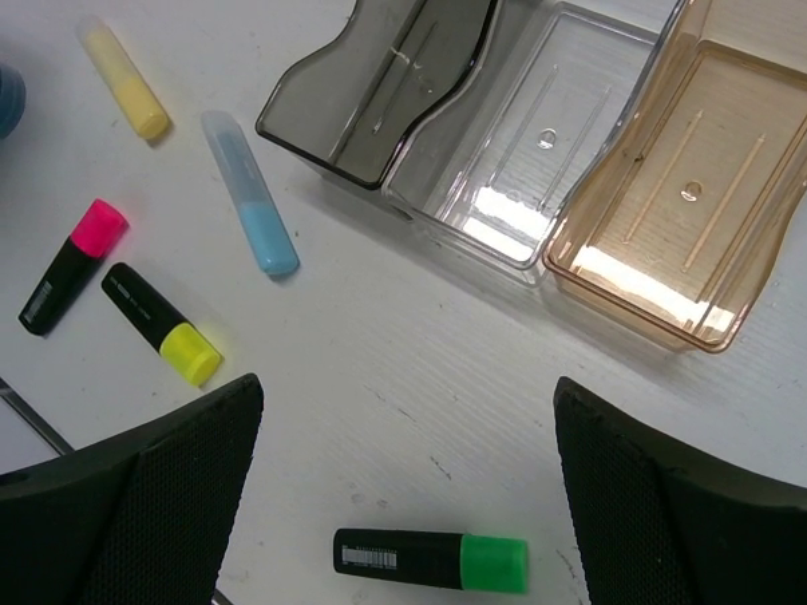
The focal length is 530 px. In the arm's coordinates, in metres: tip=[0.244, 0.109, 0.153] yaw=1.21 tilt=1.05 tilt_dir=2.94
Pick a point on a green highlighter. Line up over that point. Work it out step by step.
Green highlighter: at (450, 561)
Where the gripper would land: (486, 395)
Offset right in the picture ≈ -0.016 m
Offset up in the picture ≈ -0.084 m
Picture right, in the arm's axes = (cos(yaw), sin(yaw)) = (cos(1.21), sin(1.21)) = (0.353, 0.936)
Picture up, in the arm's axes = (-sin(yaw), cos(yaw)) = (-0.936, 0.353)
Move = offset right × picture right + offset up × picture up = -0.016 × (0.353, 0.936) + (-0.084) × (-0.936, 0.353) = (0.073, -0.045) m
Goal = tip + move = (0.244, 0.109) + (0.073, -0.045) = (0.317, 0.064) m
Length of the move = √(0.073² + (-0.045)²) = 0.086 m
Already lined up (within 0.02 m)? 0.086 ≥ 0.02, so no
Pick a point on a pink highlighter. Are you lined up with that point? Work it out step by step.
Pink highlighter: at (84, 250)
Where the gripper would land: (486, 395)
Offset right in the picture ≈ -0.271 m
Offset up in the picture ≈ 0.095 m
Picture right, in the arm's axes = (cos(yaw), sin(yaw)) = (cos(1.21), sin(1.21)) = (0.353, 0.936)
Picture up, in the arm's axes = (-sin(yaw), cos(yaw)) = (-0.936, 0.353)
Move = offset right × picture right + offset up × picture up = -0.271 × (0.353, 0.936) + 0.095 × (-0.936, 0.353) = (-0.185, -0.220) m
Goal = tip + move = (0.244, 0.109) + (-0.185, -0.220) = (0.059, -0.111) m
Length of the move = √((-0.185)² + (-0.220)²) = 0.287 m
Lined up (within 0.02 m)? 0.287 ≥ 0.02, so no
